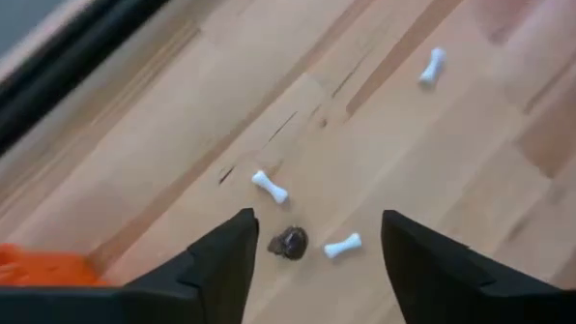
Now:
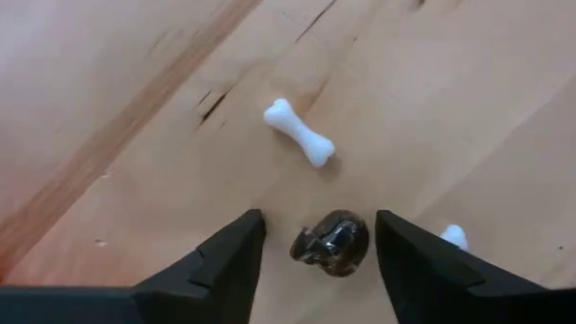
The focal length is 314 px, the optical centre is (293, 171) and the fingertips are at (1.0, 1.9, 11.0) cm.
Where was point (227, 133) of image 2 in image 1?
[233, 188]
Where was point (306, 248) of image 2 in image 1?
[276, 245]
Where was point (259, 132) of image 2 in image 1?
[249, 187]
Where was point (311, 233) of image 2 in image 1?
[279, 237]
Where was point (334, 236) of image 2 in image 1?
[289, 238]
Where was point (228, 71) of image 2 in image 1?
[234, 157]
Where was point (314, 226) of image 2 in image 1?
[280, 234]
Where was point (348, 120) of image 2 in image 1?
[294, 180]
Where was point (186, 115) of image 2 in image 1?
[212, 180]
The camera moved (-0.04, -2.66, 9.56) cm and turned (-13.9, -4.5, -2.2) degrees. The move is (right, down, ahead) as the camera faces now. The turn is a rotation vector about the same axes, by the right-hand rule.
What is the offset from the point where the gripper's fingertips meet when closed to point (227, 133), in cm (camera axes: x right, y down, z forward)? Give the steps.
Same point in image 1: (233, 188)
Lens distortion: small
Without the rotation = (233, 188) rotated by (13.9, 4.5, 2.2) degrees = (258, 109)
Disparity in x = 258 - 227 = 31 px
Pixels from centre = 258 - 293 = -35 px
Depth = (focal length * move right - pixels from centre * move ahead) / disparity = (314 * (-0.04) - (-35) * 9.56) / 31 = (-12.56 - (-334.6)) / 31 = 322.04 / 31 = 10.4 cm
Right of the camera = (x - centre x) * depth / focal length = (227 - 293) * 10.4 / 314 = -2.2 cm
Down from the camera = (y - centre y) * depth / focal length = (133 - 171) * 10.4 / 314 = -1.3 cm
Offset = (right, down, depth) - fingertips = (-2.2, -1.3, 10.4) - (1.0, 1.9, 11.0) = (-3.2, -3.2, -0.6) cm
Between the fingers? no
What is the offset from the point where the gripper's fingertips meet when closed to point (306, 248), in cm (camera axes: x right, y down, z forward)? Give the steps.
Same point in image 1: (276, 245)
Lens distortion: small
Without the rotation = (276, 245) rotated by (13.9, 4.5, 2.2) degrees = (300, 167)
Disparity in y = 167 - 248 = -81 px
Pixels from centre = 167 - 171 = -4 px
Depth = (focal length * move down - pixels from centre * move ahead) / disparity = (314 * (-2.66) - (-4) * 9.56) / (-81) = (-835.24 - (-38.24)) / (-81) = -797 / (-81) = 9.8 cm
Right of the camera = (x - centre x) * depth / focal length = (306 - 293) * 9.8 / 314 = 0.4 cm
Down from the camera = (y - centre y) * depth / focal length = (248 - 171) * 9.8 / 314 = 2.4 cm
Offset = (right, down, depth) - fingertips = (0.4, 2.4, 9.8) - (1.0, 1.9, 11.0) = (-0.6, 0.5, -1.2) cm
Between the fingers? yes
